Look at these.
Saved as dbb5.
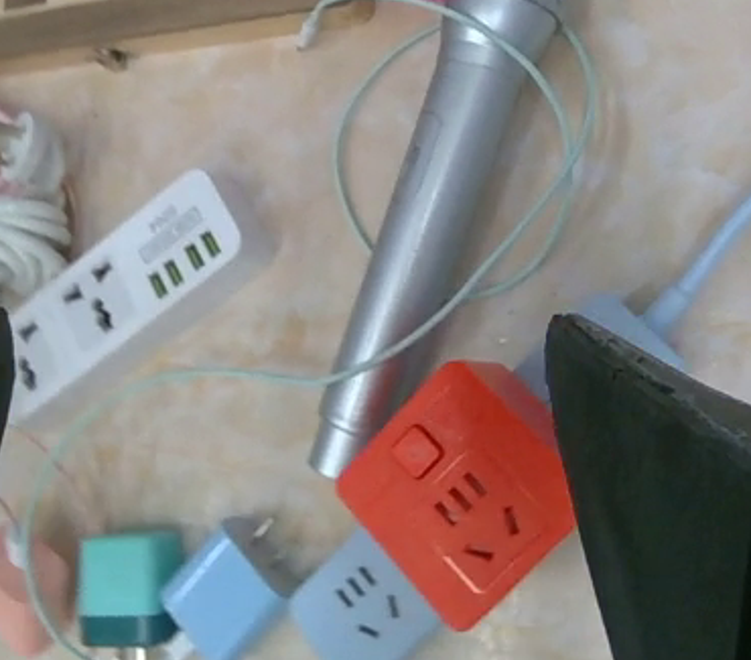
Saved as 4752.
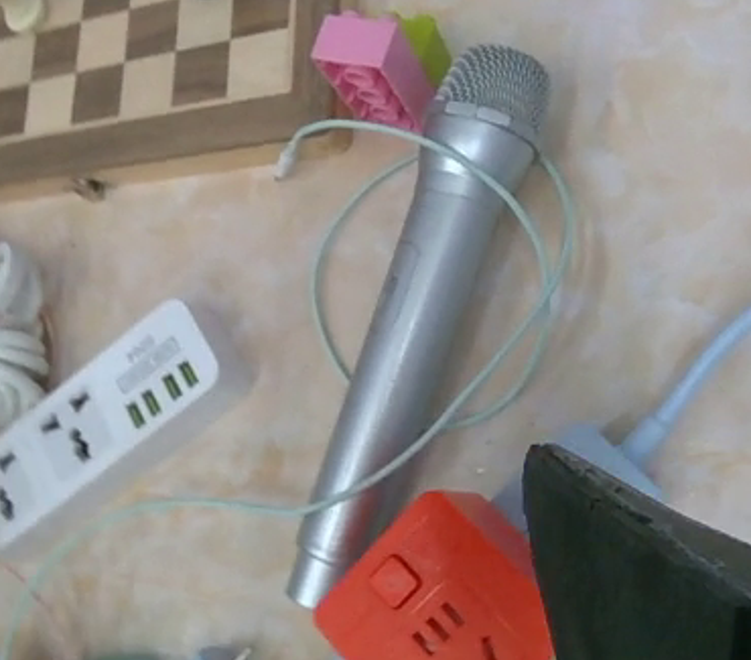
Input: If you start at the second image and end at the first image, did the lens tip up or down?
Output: Down
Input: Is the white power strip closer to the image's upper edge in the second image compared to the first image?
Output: No
